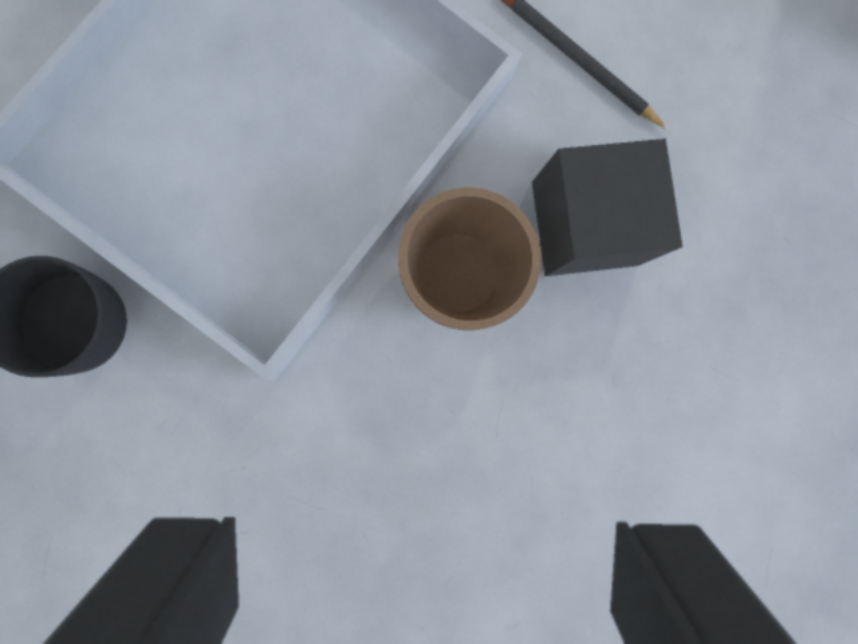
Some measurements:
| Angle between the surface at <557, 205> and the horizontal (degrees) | 90 |
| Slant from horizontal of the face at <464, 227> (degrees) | 72 |
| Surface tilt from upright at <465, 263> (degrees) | 90 |
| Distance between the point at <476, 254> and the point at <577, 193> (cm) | 6 |
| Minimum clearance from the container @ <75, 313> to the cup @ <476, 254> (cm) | 12 |
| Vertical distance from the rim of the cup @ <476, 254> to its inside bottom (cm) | 4 |
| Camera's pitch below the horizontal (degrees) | 83 |
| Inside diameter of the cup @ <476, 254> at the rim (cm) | 5 |
